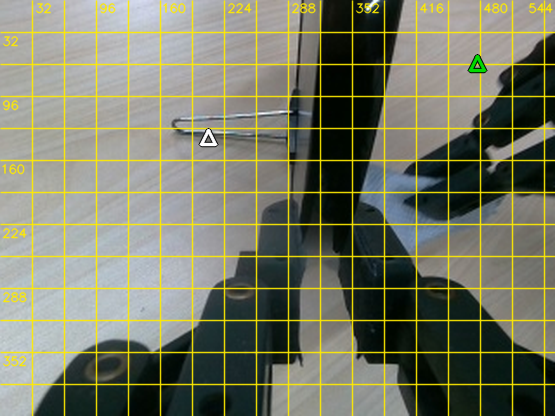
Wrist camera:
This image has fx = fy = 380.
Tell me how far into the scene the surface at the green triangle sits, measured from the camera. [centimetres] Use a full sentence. The z-distance from the camera to the surface at the green triangle is 31.6 centimetres.
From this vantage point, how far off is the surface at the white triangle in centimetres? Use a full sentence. The camera is separated from the surface at the white triangle by 23.3 centimetres.
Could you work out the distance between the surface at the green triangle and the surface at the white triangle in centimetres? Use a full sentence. The estimated distance from the surface at the white triangle to the surface at the green triangle is 24.2 centimetres.
